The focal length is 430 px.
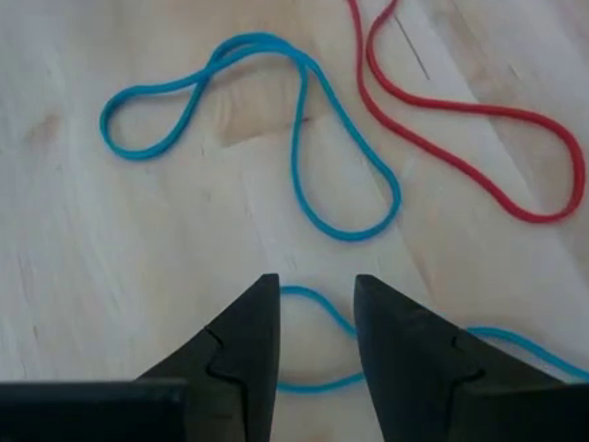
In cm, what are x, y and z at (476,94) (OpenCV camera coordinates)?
(6.3, -4.5, 15.3)

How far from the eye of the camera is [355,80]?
153mm

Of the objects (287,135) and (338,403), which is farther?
(287,135)

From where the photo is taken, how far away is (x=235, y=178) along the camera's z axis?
142 mm

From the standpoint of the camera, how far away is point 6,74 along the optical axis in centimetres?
15.1

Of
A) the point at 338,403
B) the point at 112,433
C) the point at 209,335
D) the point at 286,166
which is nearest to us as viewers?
the point at 112,433

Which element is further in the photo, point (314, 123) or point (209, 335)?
point (314, 123)

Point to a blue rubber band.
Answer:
[299, 134]

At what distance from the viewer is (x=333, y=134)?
0.15 meters

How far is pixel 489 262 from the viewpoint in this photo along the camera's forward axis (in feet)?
0.45

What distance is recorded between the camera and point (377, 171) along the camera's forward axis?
0.471 ft

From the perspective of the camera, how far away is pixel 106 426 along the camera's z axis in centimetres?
3.5

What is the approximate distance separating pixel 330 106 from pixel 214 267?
0.223 ft

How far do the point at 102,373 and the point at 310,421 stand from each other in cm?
6.2

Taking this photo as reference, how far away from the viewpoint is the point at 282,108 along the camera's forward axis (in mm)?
150

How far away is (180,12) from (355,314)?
12.9 centimetres

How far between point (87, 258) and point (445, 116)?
12.7 cm

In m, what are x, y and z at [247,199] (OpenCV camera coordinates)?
(-0.015, -0.007, 0.140)

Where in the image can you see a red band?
[476,120]
